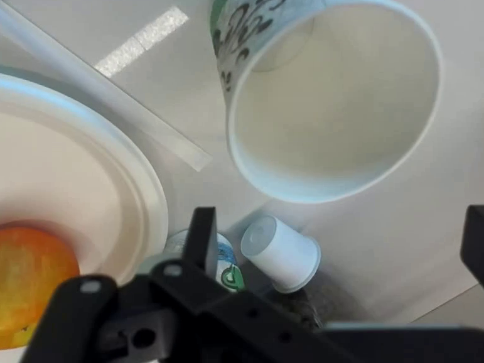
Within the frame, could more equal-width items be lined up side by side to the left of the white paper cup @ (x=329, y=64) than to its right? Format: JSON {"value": "yes"}
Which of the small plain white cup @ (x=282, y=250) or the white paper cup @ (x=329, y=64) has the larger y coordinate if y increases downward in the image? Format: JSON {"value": "the small plain white cup"}
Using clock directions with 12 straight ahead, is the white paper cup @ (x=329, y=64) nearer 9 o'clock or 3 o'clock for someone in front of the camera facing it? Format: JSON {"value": "9 o'clock"}
